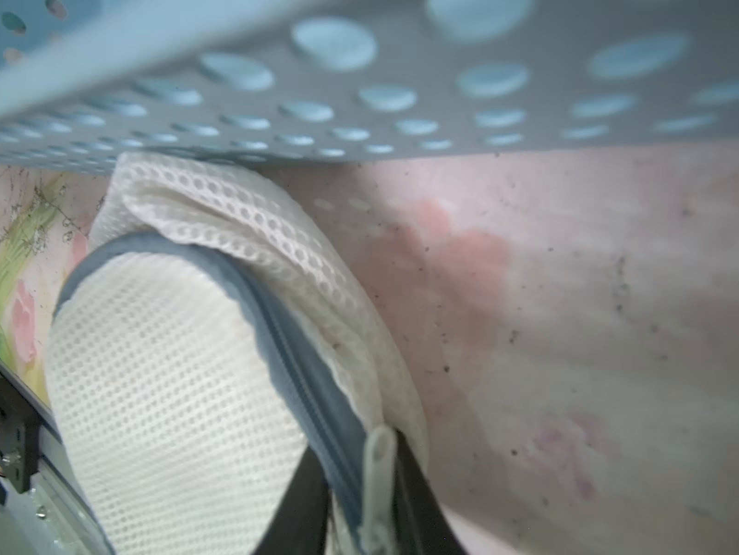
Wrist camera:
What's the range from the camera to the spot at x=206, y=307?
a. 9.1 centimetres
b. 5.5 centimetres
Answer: a. 9.1 centimetres
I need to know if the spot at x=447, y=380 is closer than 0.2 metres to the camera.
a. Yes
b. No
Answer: a. Yes
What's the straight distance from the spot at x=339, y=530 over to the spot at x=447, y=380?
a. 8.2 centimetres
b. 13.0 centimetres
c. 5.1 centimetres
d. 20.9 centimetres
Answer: c. 5.1 centimetres
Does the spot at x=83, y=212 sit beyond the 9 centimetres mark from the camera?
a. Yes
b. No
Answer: a. Yes
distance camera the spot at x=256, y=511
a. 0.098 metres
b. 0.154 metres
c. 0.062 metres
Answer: a. 0.098 metres
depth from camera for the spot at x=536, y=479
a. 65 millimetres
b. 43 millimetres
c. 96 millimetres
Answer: c. 96 millimetres
